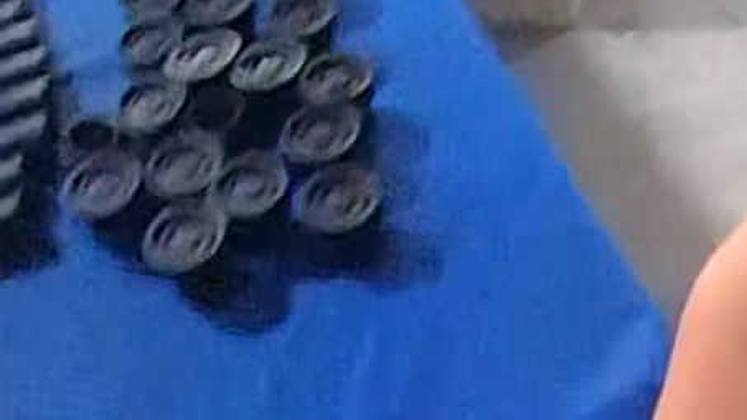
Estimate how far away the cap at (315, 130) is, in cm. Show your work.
Endpoints: (280, 134), (360, 134)
Real span ≈ 3.7 cm
Apparent span = 360 - 280 = 80 px
Focal length ≈ 1110 px
Distance = focal length · real span / apparent span = 1110 · 3.7 / 80 = 51.3 cm
